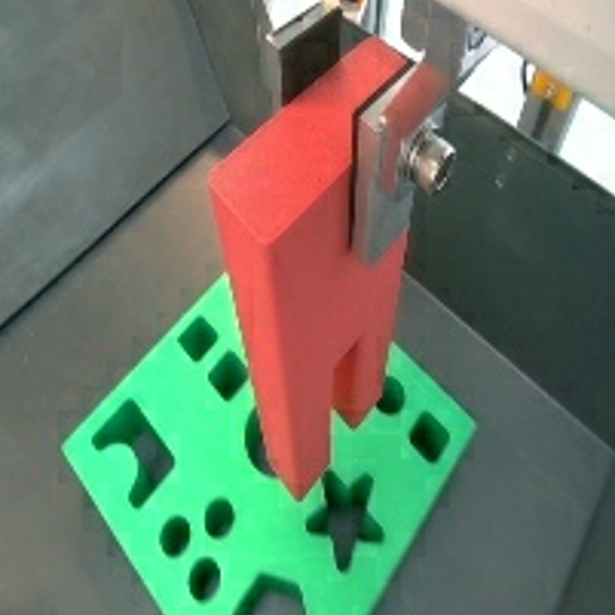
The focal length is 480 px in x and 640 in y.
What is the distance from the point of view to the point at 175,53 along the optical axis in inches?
21.62

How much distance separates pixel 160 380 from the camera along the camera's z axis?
15.44 inches

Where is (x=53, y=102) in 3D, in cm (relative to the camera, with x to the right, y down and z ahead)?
(-25.9, -15.7, 48.5)

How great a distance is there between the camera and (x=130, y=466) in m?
0.363

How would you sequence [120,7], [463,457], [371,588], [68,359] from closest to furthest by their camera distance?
[371,588]
[463,457]
[68,359]
[120,7]

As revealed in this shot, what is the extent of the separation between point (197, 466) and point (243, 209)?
27.8cm

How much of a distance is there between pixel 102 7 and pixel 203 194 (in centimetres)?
18.1

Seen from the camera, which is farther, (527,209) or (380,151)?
(527,209)

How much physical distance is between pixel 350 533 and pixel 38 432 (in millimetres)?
280

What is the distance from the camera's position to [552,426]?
42.5cm

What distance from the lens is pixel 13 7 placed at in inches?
18.26

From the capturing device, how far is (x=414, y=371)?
1.291 ft

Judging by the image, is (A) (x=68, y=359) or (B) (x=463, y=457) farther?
(A) (x=68, y=359)

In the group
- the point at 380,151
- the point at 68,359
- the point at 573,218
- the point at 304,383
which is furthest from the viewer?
the point at 68,359

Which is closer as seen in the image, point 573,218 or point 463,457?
point 573,218

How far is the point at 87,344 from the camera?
1.518 feet

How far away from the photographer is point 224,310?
420mm

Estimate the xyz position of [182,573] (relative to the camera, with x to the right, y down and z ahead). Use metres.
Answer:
(-0.086, 0.137, 0.332)

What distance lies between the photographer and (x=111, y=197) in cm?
51.5

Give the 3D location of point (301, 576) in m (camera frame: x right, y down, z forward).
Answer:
(-0.004, 0.138, 0.330)

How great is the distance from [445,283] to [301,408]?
323 mm

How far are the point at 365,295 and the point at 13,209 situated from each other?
0.437 m
